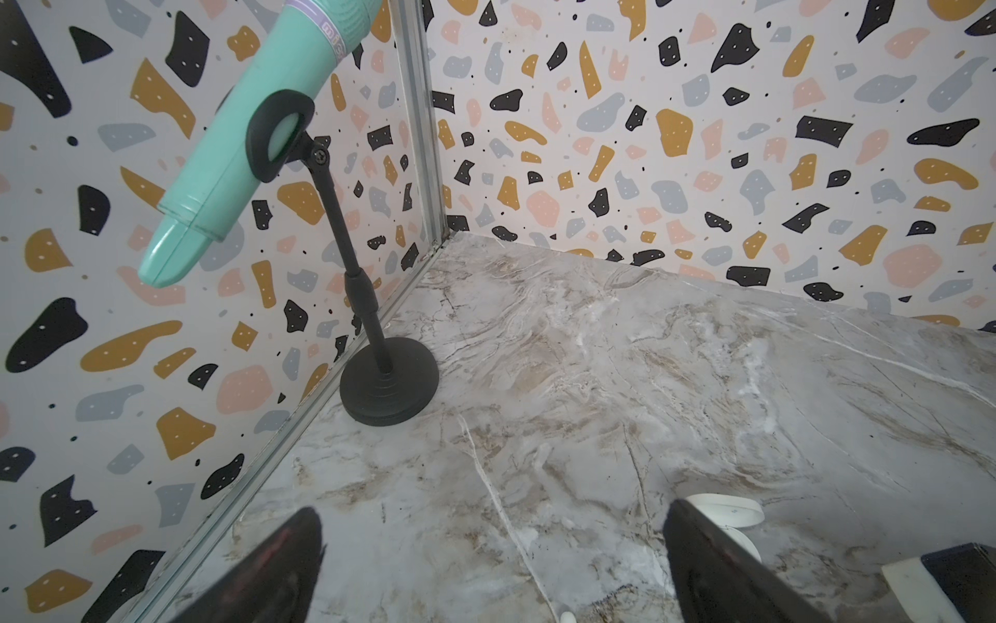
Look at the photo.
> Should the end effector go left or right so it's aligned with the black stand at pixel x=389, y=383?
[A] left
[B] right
A
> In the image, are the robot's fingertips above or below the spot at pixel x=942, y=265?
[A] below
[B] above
A
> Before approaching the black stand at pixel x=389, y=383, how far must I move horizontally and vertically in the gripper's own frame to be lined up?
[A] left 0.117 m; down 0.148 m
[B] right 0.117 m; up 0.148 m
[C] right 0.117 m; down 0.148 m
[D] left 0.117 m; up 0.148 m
A
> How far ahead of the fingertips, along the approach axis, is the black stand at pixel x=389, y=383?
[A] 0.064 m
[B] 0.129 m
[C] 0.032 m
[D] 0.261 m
D
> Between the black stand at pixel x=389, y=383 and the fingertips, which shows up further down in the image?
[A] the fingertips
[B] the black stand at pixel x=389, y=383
A
